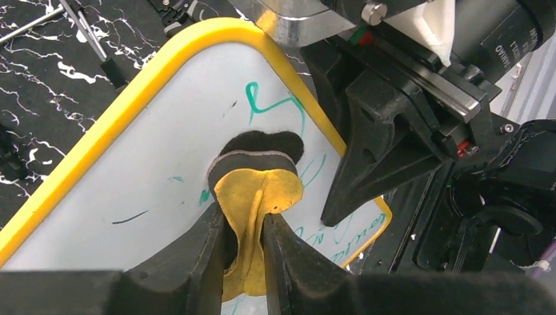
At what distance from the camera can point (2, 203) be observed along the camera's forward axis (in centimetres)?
36.4

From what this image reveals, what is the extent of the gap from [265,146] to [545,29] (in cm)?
12.1

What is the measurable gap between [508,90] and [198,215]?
44.2cm

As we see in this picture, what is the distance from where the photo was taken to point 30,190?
14.56 inches

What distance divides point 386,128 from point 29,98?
42.6 cm

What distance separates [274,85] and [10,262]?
11.3cm

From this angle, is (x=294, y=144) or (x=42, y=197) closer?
(x=42, y=197)

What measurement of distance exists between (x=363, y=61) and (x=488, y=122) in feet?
0.227

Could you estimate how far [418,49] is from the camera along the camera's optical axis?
0.128 m

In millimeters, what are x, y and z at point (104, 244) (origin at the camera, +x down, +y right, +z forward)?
(35, -69, 131)

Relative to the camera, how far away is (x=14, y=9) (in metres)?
0.406

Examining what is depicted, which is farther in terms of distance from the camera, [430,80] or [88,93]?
[88,93]

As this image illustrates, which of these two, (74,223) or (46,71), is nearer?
(74,223)

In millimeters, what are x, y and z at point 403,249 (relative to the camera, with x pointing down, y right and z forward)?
(104, 140, 398)

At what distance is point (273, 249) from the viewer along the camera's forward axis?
0.309 ft

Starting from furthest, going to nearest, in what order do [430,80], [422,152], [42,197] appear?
1. [422,152]
2. [430,80]
3. [42,197]

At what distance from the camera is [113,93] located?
39.8 centimetres

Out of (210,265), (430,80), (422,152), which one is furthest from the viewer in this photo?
(422,152)

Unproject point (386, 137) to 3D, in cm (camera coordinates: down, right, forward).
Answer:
(-0.8, 4.3, 14.2)

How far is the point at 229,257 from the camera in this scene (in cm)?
13.2

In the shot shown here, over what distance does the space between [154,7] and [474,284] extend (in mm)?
465

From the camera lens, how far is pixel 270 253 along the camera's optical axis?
0.316ft

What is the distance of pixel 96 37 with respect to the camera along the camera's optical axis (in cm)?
40.8
